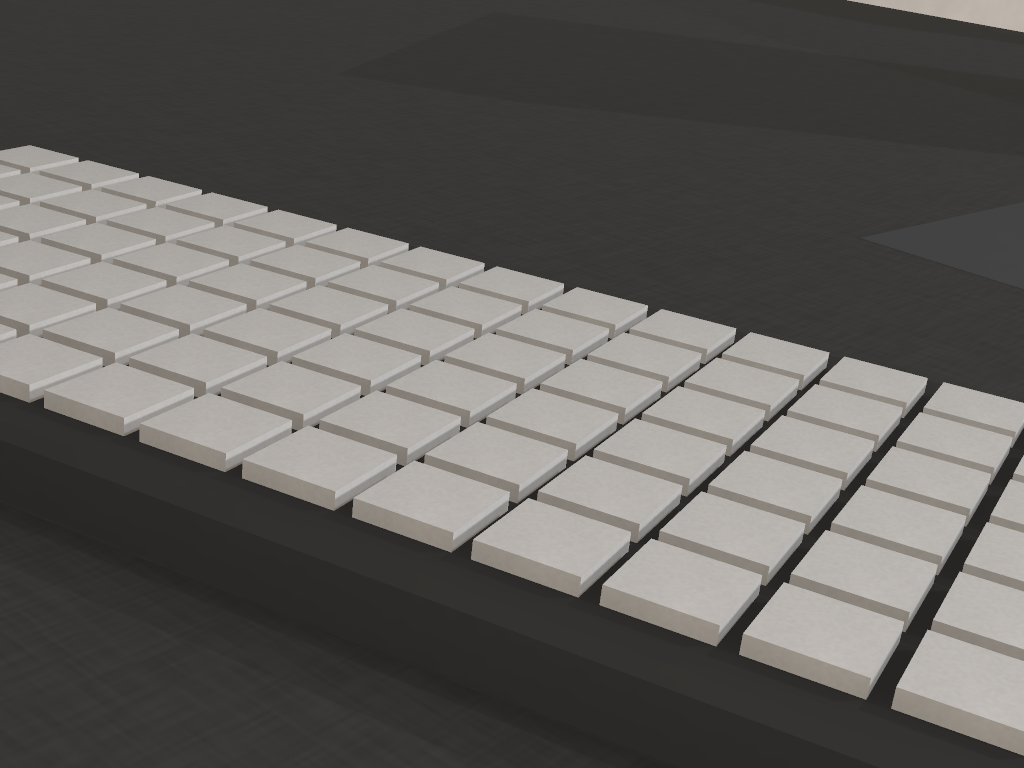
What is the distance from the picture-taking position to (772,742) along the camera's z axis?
170mm

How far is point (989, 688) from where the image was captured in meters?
0.173

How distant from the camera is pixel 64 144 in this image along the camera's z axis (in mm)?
437

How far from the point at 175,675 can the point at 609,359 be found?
4.19 inches

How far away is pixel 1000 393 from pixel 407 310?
0.135m

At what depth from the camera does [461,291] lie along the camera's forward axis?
0.291 meters

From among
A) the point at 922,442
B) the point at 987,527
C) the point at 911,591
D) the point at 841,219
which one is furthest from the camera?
the point at 841,219

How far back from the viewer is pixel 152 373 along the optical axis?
239 millimetres

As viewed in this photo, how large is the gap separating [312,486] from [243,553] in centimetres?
1.3

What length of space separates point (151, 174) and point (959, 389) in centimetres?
24.4

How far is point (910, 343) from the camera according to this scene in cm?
34.6

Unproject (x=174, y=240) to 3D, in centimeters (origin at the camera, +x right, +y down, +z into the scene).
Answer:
(-7.1, -3.0, 30.8)

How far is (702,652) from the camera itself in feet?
0.587

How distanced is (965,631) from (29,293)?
0.171m

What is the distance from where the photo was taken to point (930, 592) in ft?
0.656

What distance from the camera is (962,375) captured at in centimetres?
32.8

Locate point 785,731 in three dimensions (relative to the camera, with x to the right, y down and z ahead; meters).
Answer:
(0.032, 0.040, 0.168)

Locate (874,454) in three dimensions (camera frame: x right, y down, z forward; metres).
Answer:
(0.060, 0.012, 0.243)

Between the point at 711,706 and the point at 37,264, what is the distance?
0.551ft

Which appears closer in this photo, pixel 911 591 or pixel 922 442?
pixel 911 591

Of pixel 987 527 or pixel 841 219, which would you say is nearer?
pixel 987 527

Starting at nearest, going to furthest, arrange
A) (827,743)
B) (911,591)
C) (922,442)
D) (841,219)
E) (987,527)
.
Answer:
(827,743) < (911,591) < (987,527) < (922,442) < (841,219)

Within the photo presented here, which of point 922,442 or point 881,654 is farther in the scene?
point 922,442
